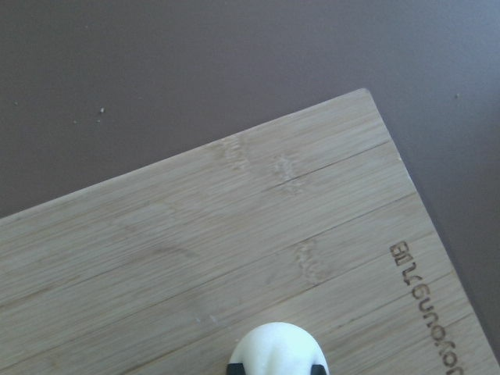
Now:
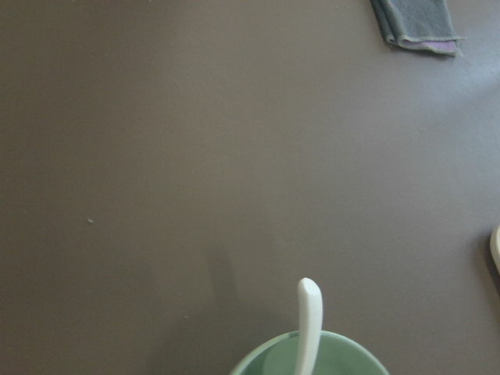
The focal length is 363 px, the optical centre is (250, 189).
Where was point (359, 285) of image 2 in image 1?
out of view
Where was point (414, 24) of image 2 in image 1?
out of view
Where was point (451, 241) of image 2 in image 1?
out of view
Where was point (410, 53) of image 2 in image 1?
out of view
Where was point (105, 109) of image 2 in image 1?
out of view
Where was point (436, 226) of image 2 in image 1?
out of view
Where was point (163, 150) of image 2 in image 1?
out of view
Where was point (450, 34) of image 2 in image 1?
out of view
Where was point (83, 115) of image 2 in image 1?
out of view
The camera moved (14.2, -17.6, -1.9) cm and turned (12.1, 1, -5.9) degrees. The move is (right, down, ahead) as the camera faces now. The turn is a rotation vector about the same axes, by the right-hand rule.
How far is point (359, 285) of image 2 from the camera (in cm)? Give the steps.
Match in image 1: out of view, so can't triangulate
Estimated depth: about 31.8 cm
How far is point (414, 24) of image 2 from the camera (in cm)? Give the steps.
Match in image 1: out of view, so can't triangulate
Estimated depth: about 45.8 cm
